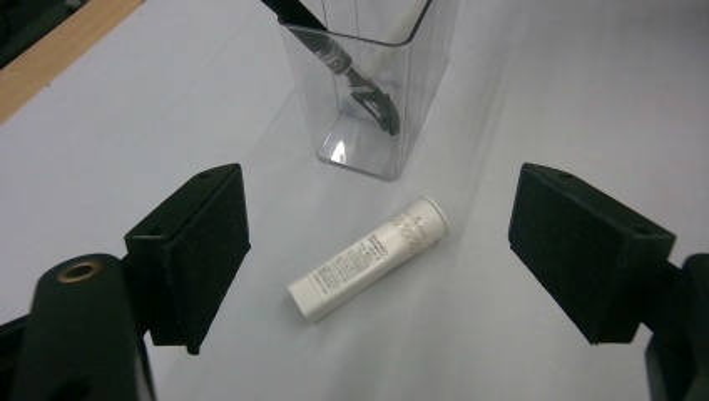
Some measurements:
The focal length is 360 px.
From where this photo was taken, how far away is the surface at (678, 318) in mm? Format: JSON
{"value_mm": 66}
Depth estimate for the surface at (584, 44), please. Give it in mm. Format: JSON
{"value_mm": 281}
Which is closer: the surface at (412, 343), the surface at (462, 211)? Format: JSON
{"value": "surface at (412, 343)"}
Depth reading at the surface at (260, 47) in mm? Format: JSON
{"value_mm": 311}
